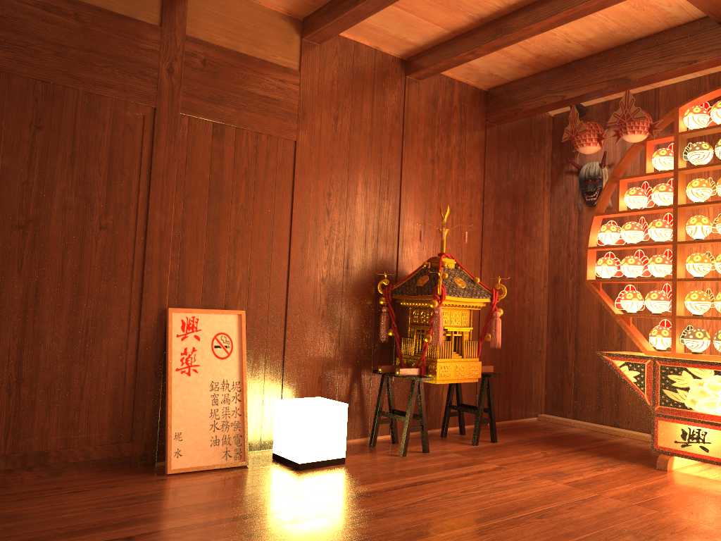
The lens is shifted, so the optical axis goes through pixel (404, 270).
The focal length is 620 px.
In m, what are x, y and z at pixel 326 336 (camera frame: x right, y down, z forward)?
(-0.47, 0.40, 3.76)

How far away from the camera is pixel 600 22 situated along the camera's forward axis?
3602 mm

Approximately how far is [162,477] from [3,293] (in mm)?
1083

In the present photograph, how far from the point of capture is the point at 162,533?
220 centimetres

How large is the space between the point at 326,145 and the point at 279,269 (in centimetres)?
82

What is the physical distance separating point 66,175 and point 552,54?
295cm

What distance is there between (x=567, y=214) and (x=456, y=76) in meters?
1.46

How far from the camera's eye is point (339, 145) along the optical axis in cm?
386

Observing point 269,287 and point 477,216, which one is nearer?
point 269,287

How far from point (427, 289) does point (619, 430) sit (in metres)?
1.89

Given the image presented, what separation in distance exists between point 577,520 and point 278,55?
113 inches

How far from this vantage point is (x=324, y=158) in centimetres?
379

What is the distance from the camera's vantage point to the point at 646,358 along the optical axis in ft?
12.0

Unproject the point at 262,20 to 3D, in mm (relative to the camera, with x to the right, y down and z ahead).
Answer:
(-803, -1421, 3542)

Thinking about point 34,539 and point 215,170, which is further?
point 215,170

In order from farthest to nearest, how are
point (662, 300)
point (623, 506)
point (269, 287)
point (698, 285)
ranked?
point (698, 285) > point (662, 300) > point (269, 287) > point (623, 506)

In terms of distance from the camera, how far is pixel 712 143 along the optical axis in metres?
4.21

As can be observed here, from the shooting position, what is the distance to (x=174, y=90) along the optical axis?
3200 mm

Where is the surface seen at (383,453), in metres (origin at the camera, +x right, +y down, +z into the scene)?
(-0.12, 1.05, 3.59)

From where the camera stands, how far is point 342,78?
153 inches

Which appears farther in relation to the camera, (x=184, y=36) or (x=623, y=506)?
(x=184, y=36)

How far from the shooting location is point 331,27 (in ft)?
11.6

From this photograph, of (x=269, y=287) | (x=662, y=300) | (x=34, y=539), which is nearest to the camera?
(x=34, y=539)
